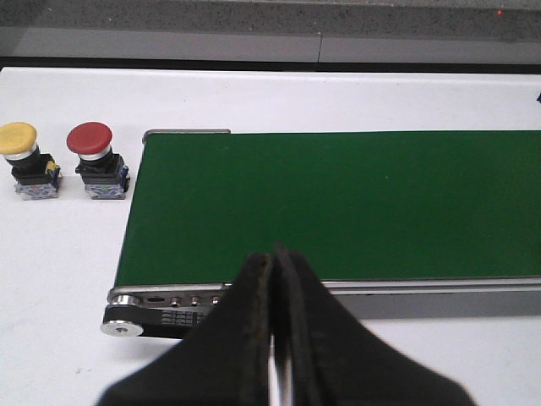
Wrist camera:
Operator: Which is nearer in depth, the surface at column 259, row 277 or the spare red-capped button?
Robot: The surface at column 259, row 277.
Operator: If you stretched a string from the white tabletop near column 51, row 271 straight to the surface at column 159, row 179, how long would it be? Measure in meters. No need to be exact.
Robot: Around 0.13 m.
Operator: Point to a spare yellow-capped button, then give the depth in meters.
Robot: column 26, row 158, 0.37 m
